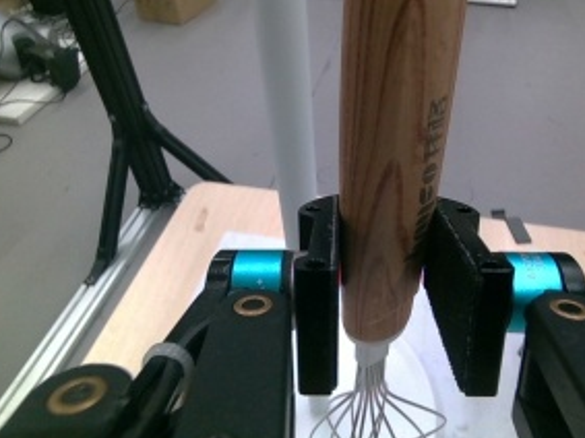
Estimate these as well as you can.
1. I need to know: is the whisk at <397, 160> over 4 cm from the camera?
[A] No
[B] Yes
B
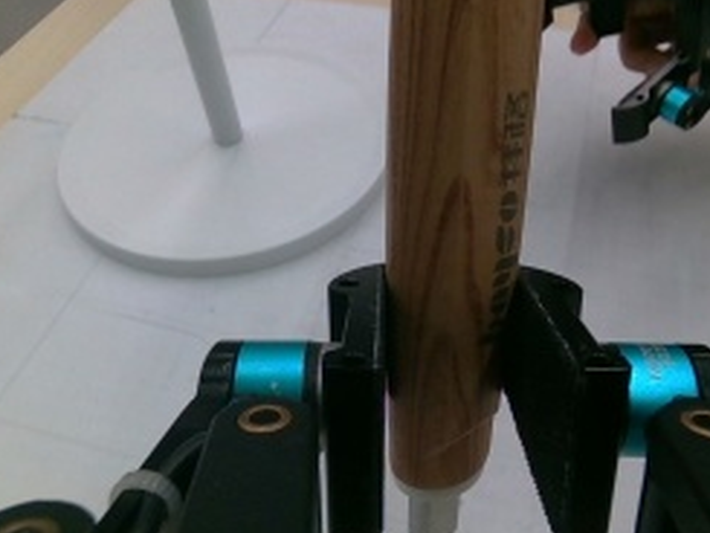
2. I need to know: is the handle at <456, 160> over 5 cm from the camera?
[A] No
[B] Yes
B
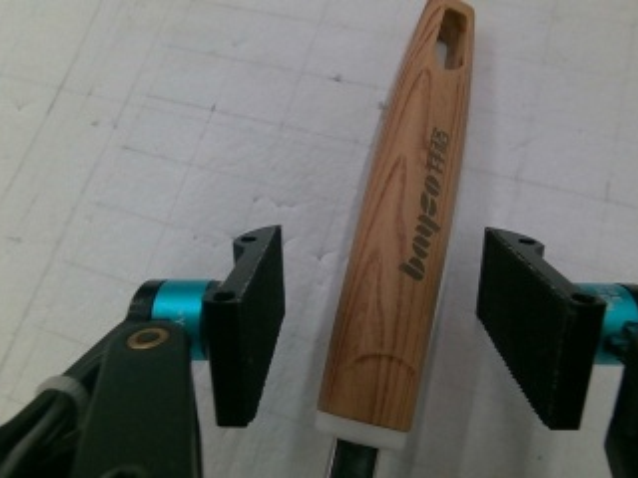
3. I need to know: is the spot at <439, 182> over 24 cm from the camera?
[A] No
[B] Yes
A
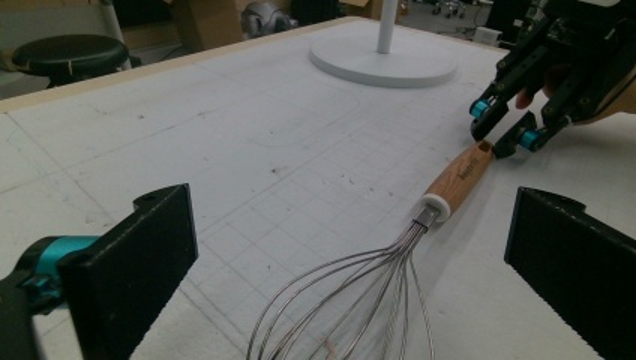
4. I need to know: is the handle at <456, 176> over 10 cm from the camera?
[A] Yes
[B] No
A
